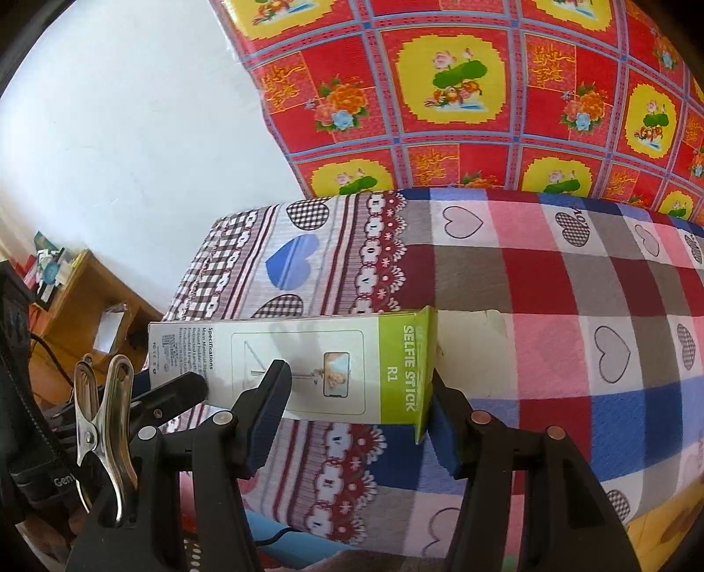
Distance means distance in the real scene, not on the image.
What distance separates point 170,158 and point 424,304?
1.468ft

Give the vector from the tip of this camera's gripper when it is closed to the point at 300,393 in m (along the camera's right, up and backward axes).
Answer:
(-0.025, -0.008, 0.013)

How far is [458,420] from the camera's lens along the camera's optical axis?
7.2cm

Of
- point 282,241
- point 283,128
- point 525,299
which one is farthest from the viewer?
point 282,241

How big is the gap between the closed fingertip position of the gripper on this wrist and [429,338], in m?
0.049

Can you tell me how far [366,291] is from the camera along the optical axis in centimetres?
26.1

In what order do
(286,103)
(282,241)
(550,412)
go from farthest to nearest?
1. (282,241)
2. (286,103)
3. (550,412)

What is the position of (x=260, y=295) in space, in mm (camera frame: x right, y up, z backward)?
(-107, 0, -300)

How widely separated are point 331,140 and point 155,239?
525mm

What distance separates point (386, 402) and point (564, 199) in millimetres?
352

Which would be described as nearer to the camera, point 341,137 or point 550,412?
point 550,412

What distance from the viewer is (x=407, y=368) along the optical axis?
0.334ft

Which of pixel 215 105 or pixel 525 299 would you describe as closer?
pixel 525 299

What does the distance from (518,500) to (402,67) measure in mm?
392

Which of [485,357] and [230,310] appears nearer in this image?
[485,357]

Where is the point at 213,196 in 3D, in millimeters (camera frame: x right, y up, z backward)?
(-241, 170, -403)

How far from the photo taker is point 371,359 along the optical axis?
109 millimetres

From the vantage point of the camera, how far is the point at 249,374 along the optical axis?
0.127 m

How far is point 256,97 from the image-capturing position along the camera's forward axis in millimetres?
251

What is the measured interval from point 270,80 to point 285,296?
249mm

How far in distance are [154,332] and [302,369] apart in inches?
4.83

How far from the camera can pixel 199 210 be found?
1.429ft

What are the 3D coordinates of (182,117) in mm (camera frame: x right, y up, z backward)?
(-246, 256, -270)

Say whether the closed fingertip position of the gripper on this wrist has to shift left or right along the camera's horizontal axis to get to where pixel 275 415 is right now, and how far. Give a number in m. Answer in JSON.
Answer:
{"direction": "left", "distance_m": 0.028}

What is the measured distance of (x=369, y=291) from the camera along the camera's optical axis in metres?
0.261

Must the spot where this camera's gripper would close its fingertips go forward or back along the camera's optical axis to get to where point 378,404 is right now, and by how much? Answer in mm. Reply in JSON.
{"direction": "back", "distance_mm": 25}

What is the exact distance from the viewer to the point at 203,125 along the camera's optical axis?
285 millimetres
